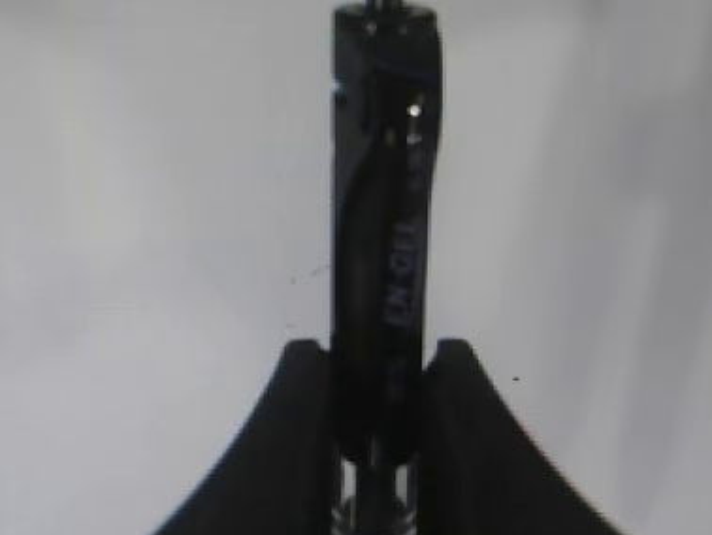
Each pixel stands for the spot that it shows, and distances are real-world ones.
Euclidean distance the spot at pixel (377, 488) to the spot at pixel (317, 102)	5.0 inches
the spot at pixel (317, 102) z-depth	8.7 inches
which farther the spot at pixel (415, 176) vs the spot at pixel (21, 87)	the spot at pixel (21, 87)
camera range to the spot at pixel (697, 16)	8.3 inches
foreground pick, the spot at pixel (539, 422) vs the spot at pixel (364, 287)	the spot at pixel (364, 287)
